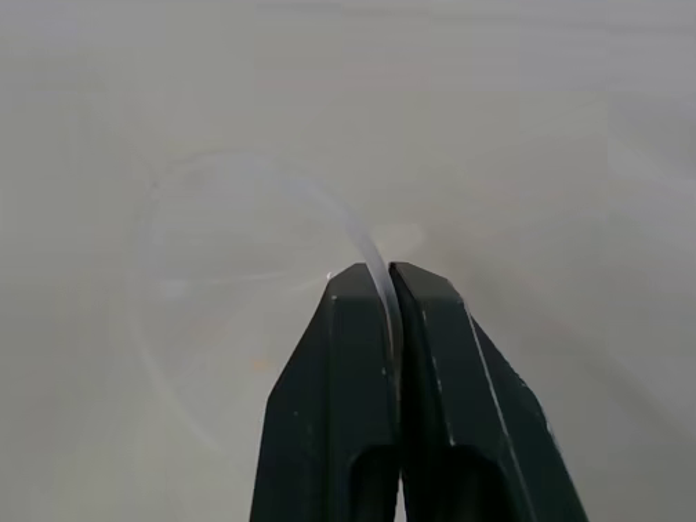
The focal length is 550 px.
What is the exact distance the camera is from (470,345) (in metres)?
0.069

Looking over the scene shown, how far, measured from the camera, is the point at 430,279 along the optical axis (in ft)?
0.275

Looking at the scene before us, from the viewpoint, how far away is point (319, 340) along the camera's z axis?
7.1cm

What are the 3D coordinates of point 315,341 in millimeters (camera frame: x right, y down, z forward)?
(-4, 11, 71)

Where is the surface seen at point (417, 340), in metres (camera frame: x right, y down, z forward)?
(0.009, 0.010, 0.071)

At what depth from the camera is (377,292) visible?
0.259 feet

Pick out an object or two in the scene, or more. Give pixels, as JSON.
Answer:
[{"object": "clear funnel", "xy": [253, 294]}]

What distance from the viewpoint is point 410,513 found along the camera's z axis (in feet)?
0.224

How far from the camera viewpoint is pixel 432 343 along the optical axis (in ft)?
0.225

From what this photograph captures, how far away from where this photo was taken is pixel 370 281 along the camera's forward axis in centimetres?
8.2

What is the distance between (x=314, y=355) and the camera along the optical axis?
0.069 m
